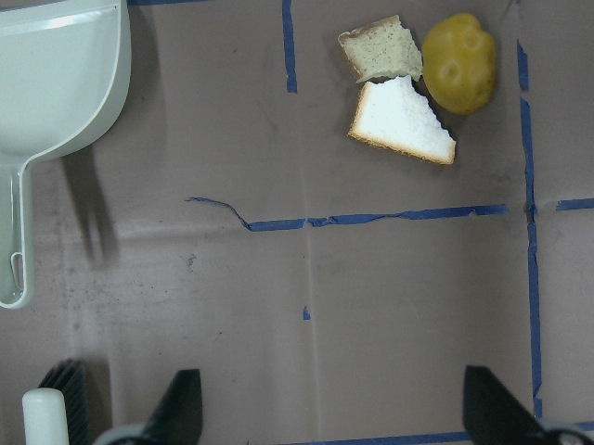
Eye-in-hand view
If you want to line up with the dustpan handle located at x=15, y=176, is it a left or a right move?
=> Left, as far as I can tell.
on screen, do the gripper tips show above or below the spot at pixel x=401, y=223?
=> In the photo, the gripper tips are below the spot at pixel x=401, y=223.
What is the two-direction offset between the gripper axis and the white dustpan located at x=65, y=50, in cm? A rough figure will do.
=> It's 25 centimeters left and 20 centimeters up.
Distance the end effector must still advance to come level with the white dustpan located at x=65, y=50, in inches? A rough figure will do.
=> Something like 12 inches.
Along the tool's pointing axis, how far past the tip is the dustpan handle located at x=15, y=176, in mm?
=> 228 millimeters.
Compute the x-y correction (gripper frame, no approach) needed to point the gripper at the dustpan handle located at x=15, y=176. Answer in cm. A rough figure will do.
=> Shift 26 centimeters left and 7 centimeters up.
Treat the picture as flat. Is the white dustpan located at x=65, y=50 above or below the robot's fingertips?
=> The white dustpan located at x=65, y=50 appears above the robot's fingertips in the picture.
